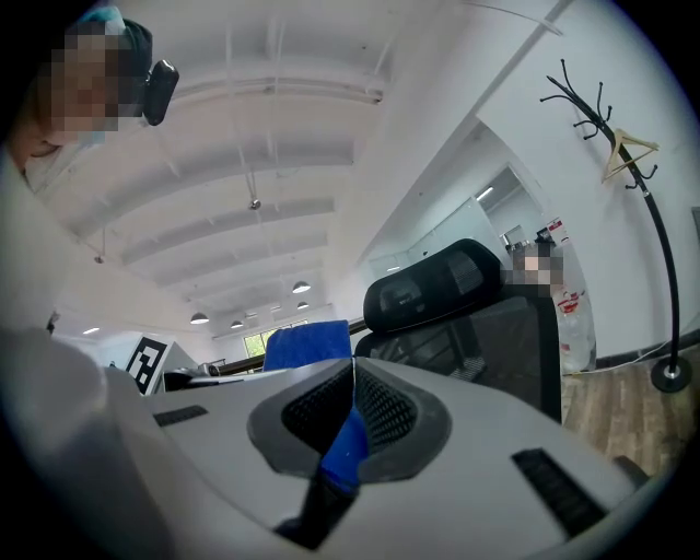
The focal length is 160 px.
does the cloth at column 306, row 348 sit closer to the lens than the chair at column 481, row 327 does
Yes.
For this image, determine the depth of the surface at column 433, row 196. Use a full sentence.
The surface at column 433, row 196 lies at roughly 10.9 ft from the camera.
What is the depth value of the surface at column 476, row 281? Use a full sentence.
Seen from the camera, the surface at column 476, row 281 lies at a depth of 1.1 ft.
Looking at this photo, what's the depth of the surface at column 435, row 287? Use a full sentence.
The surface at column 435, row 287 is at a depth of 1.3 ft.
how far away is the surface at column 406, row 255 from the camera in this shot
Use a full sentence.
Seen from the camera, the surface at column 406, row 255 lies at a depth of 15.6 ft.
Estimate the camera's range to the surface at column 307, row 199. Use a full sentence.
The distance from the camera to the surface at column 307, row 199 is 11.0 ft.
Let me know the depth of the surface at column 455, row 176. Use a full sentence.
The distance between the lens and the surface at column 455, row 176 is 9.0 ft.
